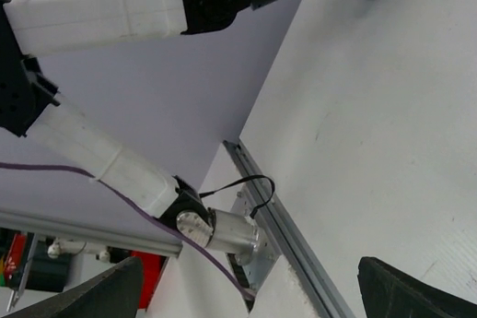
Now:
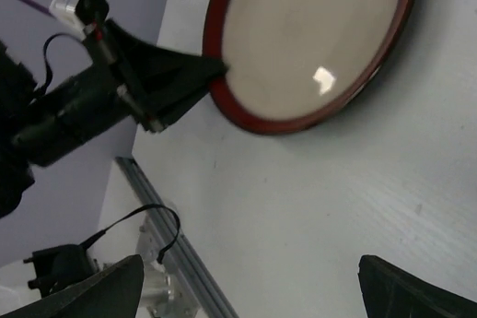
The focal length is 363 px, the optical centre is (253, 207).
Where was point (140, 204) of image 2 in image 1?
[240, 176]
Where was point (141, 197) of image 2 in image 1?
[241, 171]
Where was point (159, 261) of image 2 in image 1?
[252, 216]
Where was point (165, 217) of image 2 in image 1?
[261, 184]
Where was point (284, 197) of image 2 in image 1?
[375, 154]
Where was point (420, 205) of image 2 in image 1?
out of view
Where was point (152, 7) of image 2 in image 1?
[280, 20]
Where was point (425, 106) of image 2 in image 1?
out of view
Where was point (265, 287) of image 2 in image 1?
[346, 229]
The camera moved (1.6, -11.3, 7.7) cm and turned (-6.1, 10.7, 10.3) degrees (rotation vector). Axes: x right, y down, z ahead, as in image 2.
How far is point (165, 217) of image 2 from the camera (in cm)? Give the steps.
In image 1: (261, 184)
Lens distortion: small
Corrected for the turn = (261, 184) rotated by (6.1, -10.7, -10.3) degrees = (185, 149)
Disparity in y = 149 - 217 = -68 px
Pixels from centre = 149 - 207 = -58 px
Depth = (focal length * move down - pixels from centre * move ahead) / disparity = (363 * (-11.3) - (-58) * 7.7) / (-68) = (-4101.9 - (-446.6)) / (-68) = -3655.3 / (-68) = 53.8 cm
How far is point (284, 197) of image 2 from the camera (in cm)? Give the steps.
In image 1: (375, 154)
Lens distortion: small
Corrected for the turn = (375, 154) rotated by (6.1, -10.7, -10.3) degrees = (291, 102)
Disparity in y = 102 - 197 = -95 px
Pixels from centre = 102 - 207 = -105 px
Depth = (focal length * move down - pixels from centre * move ahead) / disparity = (363 * (-11.3) - (-105) * 7.7) / (-95) = (-4101.9 - (-808.5)) / (-95) = -3293.4 / (-95) = 34.7 cm
